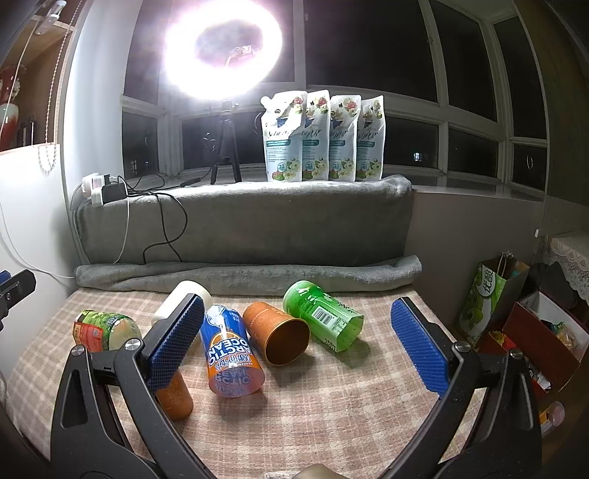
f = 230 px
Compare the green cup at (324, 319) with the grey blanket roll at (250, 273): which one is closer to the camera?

green cup

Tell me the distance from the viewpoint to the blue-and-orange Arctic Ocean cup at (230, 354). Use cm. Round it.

21

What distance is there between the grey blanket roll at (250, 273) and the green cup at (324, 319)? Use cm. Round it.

18

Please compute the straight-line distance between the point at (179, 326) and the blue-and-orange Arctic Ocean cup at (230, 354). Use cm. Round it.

16

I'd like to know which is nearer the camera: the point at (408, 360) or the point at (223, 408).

point at (223, 408)

